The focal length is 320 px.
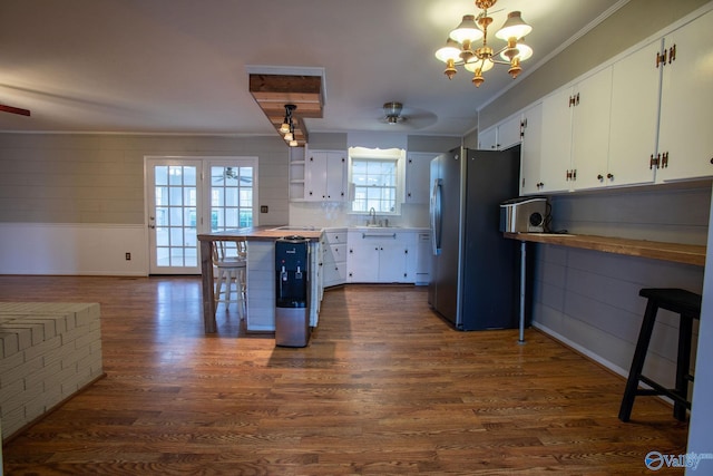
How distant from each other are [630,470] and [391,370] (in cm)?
132

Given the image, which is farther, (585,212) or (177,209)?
(177,209)

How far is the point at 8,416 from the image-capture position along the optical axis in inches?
60.9

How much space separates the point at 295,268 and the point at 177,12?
201cm

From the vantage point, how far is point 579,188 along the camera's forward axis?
7.72ft

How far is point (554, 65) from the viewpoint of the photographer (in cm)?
270

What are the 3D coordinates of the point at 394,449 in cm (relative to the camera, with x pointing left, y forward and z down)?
(-19, 154, 103)

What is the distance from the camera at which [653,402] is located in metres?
1.96

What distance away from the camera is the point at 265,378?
2178mm

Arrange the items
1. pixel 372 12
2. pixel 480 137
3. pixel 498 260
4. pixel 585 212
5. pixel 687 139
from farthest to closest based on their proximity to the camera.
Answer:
pixel 480 137, pixel 498 260, pixel 585 212, pixel 372 12, pixel 687 139

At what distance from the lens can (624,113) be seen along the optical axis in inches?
77.7

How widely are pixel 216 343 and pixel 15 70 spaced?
3389 mm

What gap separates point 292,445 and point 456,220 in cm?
240

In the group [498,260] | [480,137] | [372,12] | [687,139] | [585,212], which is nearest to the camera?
[687,139]

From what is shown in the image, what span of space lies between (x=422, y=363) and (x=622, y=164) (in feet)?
6.20

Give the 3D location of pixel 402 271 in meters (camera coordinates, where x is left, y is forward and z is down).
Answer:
(-0.74, 5.04, 0.53)

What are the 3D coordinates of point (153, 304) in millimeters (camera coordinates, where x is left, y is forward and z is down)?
(2471, 3842, 812)

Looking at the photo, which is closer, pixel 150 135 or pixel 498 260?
pixel 498 260

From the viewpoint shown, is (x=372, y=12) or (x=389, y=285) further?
(x=389, y=285)

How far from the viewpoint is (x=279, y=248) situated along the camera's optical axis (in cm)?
264

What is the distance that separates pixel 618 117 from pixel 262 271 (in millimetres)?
2898

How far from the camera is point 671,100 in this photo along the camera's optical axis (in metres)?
1.69

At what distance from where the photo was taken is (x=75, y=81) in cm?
338
